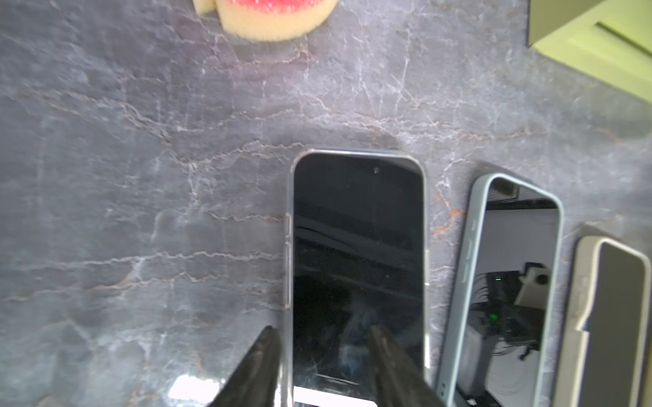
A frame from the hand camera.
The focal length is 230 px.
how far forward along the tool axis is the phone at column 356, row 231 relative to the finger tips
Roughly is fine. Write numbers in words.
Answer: four centimetres
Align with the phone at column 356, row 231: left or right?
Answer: right
